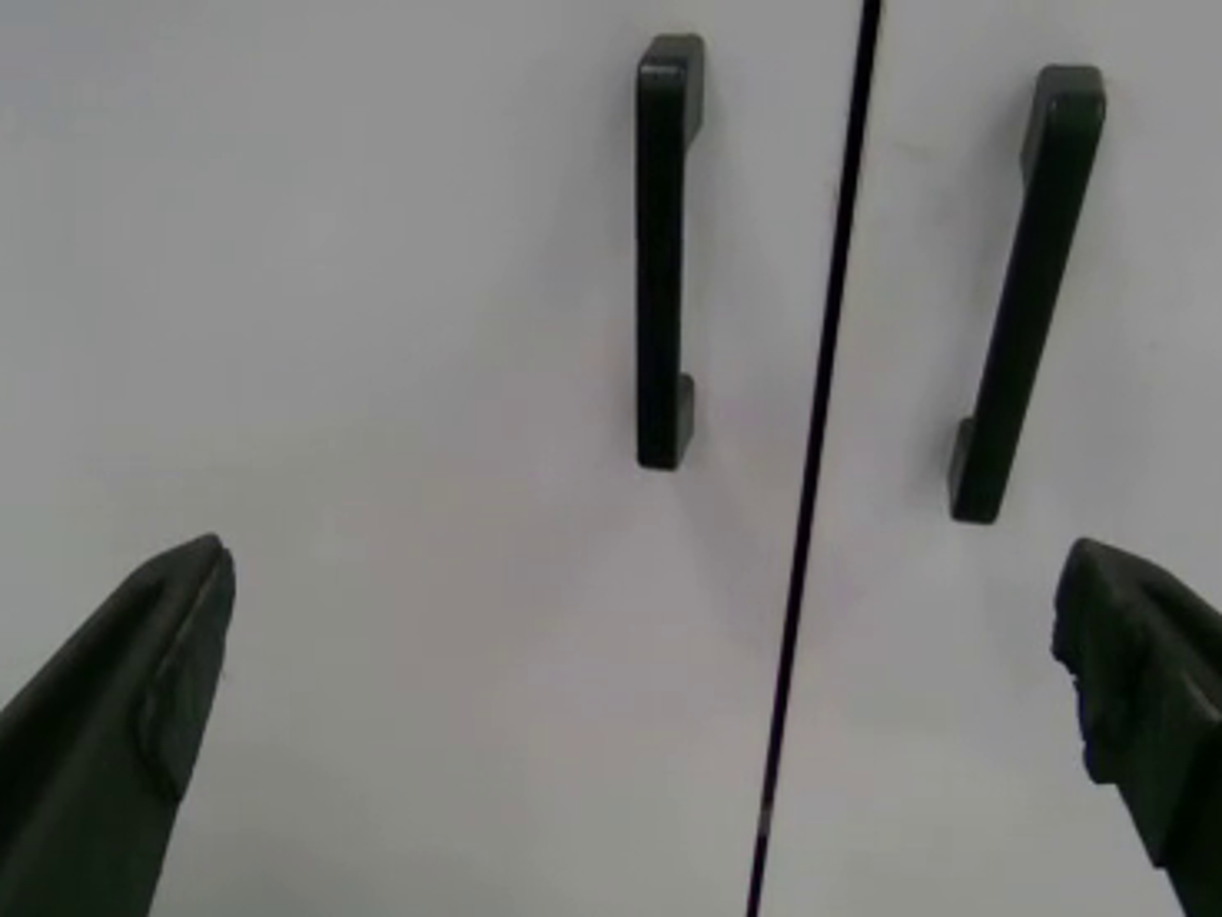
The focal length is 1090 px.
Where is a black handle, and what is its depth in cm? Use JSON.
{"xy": [1064, 127], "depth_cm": 20.6}
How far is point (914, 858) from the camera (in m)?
0.382
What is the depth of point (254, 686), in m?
0.418
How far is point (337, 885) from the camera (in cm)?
49.2
